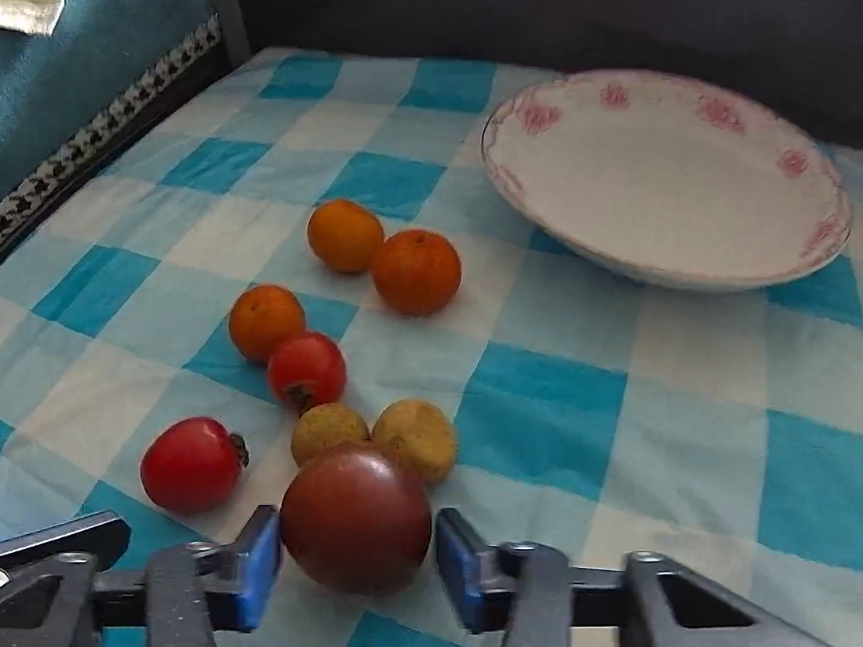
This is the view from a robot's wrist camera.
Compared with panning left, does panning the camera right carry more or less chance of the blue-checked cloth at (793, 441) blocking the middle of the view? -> more
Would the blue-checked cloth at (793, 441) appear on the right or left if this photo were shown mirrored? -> left
